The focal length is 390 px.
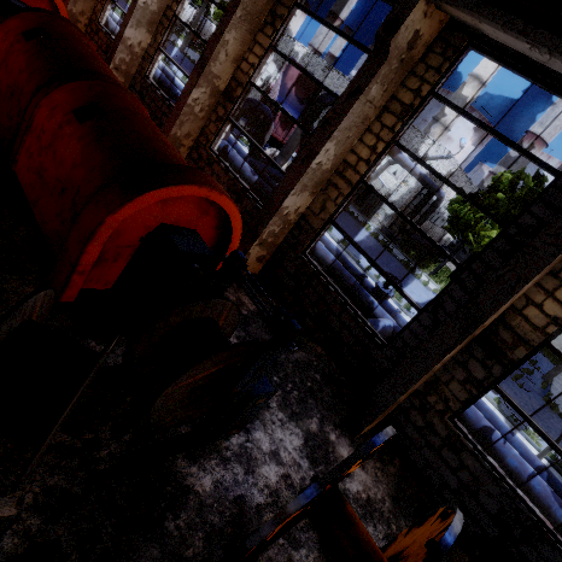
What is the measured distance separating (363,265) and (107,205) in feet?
51.7

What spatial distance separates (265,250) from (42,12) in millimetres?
6570

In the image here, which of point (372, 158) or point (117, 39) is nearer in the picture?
point (372, 158)

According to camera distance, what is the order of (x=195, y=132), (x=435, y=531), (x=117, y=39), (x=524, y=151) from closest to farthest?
1. (x=435, y=531)
2. (x=524, y=151)
3. (x=195, y=132)
4. (x=117, y=39)

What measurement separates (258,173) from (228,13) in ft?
20.6

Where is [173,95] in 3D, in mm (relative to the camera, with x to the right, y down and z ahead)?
(-4704, -8118, 17240)

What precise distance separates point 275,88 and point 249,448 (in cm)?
2688

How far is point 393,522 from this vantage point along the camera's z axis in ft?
19.6

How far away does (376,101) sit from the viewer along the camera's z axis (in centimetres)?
761

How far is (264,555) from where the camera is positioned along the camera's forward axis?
437cm

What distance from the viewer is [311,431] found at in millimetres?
6507

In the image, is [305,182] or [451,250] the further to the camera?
[451,250]

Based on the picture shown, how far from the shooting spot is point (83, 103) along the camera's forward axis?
6.26 m

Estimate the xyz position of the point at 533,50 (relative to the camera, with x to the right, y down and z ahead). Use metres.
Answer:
(3.73, -3.40, 5.58)

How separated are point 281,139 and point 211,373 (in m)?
22.6

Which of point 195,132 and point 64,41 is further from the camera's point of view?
point 195,132

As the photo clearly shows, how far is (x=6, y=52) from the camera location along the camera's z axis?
755 centimetres

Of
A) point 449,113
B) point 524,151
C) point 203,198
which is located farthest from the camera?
point 449,113

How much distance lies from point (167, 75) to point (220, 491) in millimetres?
20047

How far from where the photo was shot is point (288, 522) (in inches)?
175

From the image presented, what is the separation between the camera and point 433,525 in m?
3.72

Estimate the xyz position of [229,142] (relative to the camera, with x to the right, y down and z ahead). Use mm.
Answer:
(-2135, -5826, 16469)

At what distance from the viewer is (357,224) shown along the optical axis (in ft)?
90.0
